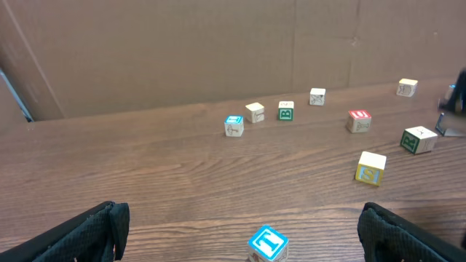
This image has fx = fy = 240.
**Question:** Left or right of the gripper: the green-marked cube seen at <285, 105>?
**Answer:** right

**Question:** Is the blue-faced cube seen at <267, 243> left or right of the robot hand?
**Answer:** right

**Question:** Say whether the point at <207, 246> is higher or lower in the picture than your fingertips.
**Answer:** lower

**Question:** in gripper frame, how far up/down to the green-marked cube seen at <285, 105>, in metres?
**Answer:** 0.096 m down

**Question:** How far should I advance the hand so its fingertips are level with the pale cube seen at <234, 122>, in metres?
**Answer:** 0.341 m

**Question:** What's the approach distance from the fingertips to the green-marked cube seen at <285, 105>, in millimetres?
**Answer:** 398 mm

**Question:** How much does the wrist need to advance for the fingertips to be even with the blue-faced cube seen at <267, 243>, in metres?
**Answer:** 0.087 m

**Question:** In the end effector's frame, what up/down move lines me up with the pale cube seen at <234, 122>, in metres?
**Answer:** 0.111 m down

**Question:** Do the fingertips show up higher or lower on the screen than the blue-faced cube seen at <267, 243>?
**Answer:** higher

